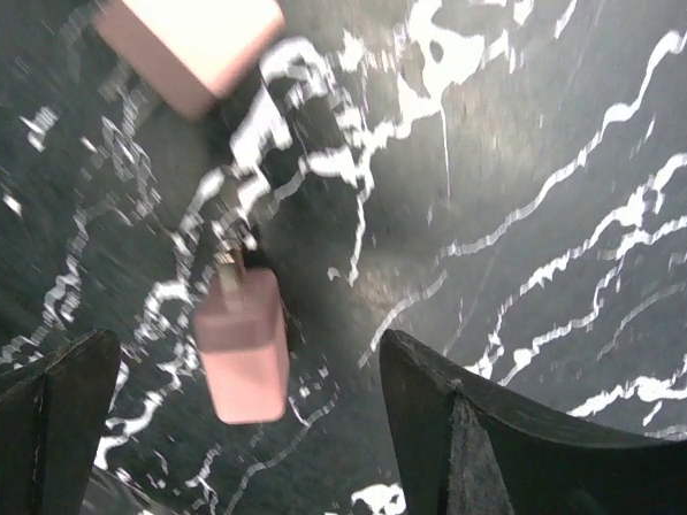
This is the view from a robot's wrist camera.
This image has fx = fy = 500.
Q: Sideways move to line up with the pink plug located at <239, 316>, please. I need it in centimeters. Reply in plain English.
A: That's 0.3 centimeters left.
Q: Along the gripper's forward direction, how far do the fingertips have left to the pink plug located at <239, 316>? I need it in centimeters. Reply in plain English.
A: 1.7 centimeters from the fingertips.
